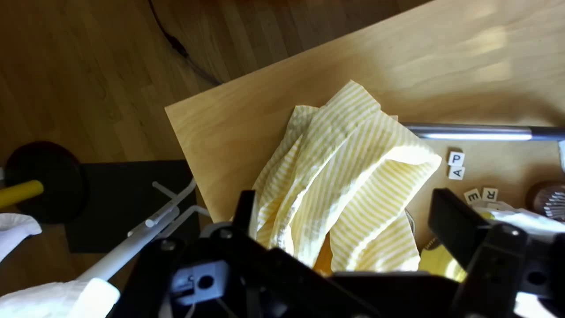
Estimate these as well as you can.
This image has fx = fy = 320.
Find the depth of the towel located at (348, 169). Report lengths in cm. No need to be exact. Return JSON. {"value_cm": 36}
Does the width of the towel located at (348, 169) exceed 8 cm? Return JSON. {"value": true}
